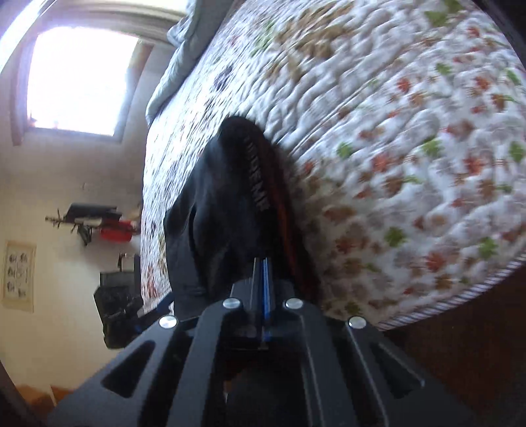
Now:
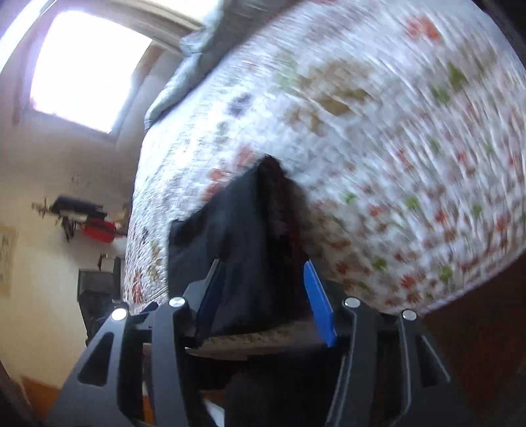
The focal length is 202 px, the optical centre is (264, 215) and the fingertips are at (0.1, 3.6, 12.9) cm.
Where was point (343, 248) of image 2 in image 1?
[343, 219]
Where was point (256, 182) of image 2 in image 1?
[232, 150]
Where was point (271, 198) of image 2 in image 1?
[251, 167]
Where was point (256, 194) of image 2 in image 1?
[231, 164]
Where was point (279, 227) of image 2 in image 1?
[263, 200]
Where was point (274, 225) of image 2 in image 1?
[258, 198]
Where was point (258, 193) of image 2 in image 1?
[234, 163]
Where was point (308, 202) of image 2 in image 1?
[297, 165]
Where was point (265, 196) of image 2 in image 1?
[244, 166]
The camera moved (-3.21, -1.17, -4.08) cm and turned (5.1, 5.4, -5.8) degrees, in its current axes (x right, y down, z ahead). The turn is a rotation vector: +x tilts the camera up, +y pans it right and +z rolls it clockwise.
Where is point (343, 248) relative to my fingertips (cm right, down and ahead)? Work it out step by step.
Match in image 1: (343, 219)
Lens distortion: too large to triangulate
Depth ≈ 17.2 cm
Right of the camera ≈ 7.2 cm
Down from the camera ≈ 3.0 cm
From the fingertips = (right, down, depth) - fingertips = (7.2, 3.0, 17.2) - (0.1, 3.6, 12.9) = (7.1, -0.6, 4.3) cm
If I closed now, would that point be between the fingertips? no
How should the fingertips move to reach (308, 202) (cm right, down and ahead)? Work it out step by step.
Match in image 1: (297, 165)
Lens distortion: small
Without the rotation = (297, 165) rotated by (-5.1, -5.4, 5.8) degrees = (281, 187)
Shift in x = 281 - 308 = -27 px
Pixels from centre = 281 - 264 = 17 px
Depth = (focal length × move right - pixels from centre × move ahead) / shift = (202 × (-3.21) - 17 × (-4.08)) / (-27) = (-648.42 - (-69.36)) / (-27) = -579.06 / (-27) = 21.4 cm
Right of the camera = (x - centre x) × depth / focal length = (308 - 264) × 21.4 / 202 = 4.7 cm
Down from the camera = (y - centre y) × depth / focal length = (202 - 215) × 21.4 / 202 = -1.4 cm
From the fingertips = (right, down, depth) - fingertips = (4.7, -1.4, 21.4) - (0.1, 3.6, 12.9) = (4.6, -5.0, 8.5) cm
If I closed now, would that point be between the fingertips? no
